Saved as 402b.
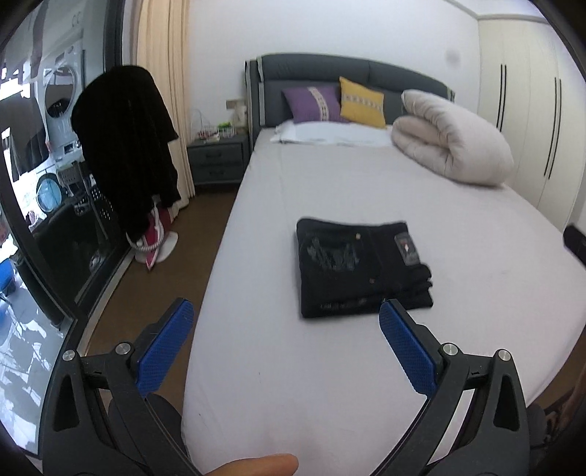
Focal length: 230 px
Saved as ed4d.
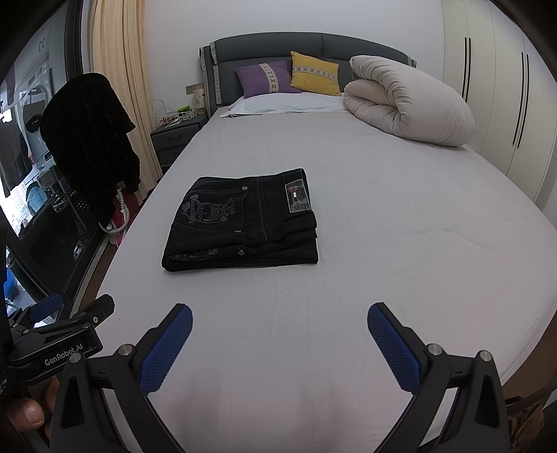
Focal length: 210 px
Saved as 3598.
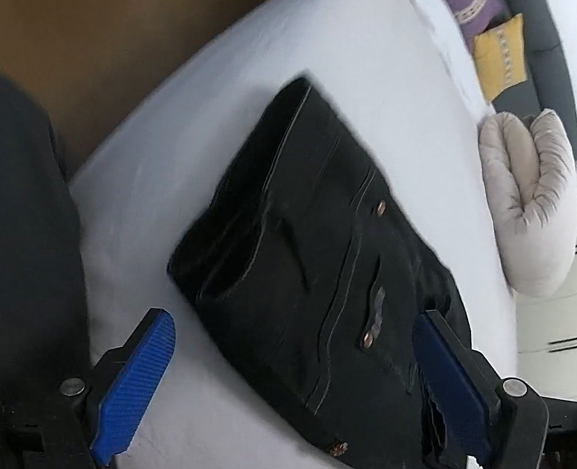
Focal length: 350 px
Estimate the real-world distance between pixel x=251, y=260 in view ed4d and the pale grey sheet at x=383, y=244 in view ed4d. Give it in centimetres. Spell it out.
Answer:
Twenty-three centimetres.
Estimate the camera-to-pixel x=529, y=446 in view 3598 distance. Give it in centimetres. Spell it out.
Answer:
Five centimetres.
